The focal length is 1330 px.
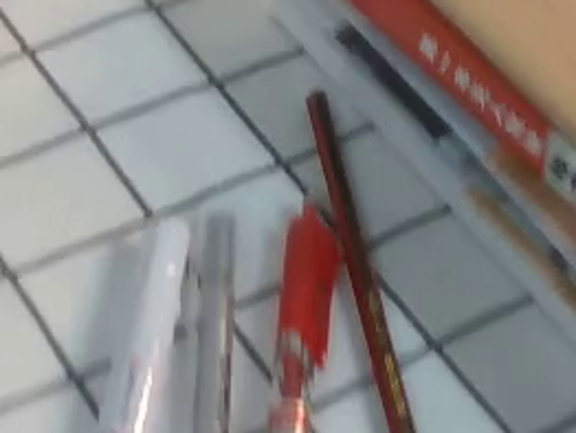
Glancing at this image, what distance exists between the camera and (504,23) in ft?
1.200

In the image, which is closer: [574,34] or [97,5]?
[574,34]

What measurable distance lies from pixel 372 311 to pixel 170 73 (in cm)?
11.1

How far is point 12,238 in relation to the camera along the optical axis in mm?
386

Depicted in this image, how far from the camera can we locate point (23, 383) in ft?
1.171

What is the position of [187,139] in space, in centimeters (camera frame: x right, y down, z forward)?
(-3.2, -2.4, 42.0)

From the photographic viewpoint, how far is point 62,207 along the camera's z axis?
39.6 centimetres

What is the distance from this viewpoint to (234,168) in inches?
16.35

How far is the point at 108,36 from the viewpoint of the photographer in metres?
0.444

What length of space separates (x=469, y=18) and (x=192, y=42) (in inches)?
4.48

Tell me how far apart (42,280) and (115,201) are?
0.037 metres

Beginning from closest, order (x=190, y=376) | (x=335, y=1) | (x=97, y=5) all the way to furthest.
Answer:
(x=190, y=376) → (x=335, y=1) → (x=97, y=5)

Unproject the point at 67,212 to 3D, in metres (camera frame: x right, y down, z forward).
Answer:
(-0.066, -0.001, 0.395)

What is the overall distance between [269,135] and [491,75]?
8.8 centimetres

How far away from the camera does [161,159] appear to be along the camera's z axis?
41.3cm

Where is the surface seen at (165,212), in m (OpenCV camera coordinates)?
(-0.037, -0.001, 0.401)

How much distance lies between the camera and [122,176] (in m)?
0.407

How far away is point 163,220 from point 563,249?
0.112 m

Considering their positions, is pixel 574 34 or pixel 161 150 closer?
pixel 574 34

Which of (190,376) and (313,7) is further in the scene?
(313,7)

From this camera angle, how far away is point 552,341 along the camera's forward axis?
389 millimetres

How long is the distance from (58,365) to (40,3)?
14.4 cm

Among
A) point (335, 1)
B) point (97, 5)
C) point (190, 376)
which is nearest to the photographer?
point (190, 376)
